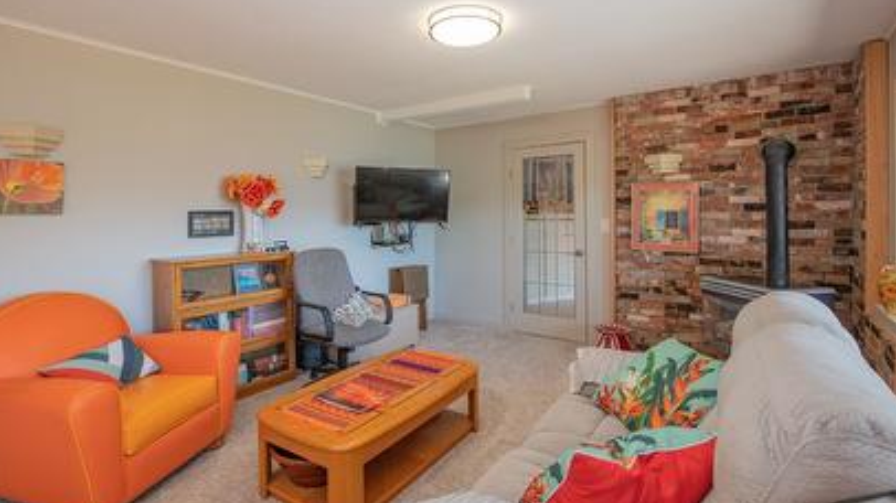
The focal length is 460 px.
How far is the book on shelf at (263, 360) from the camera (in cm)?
351.0
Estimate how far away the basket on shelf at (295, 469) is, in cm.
205.7
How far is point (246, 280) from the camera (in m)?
3.422
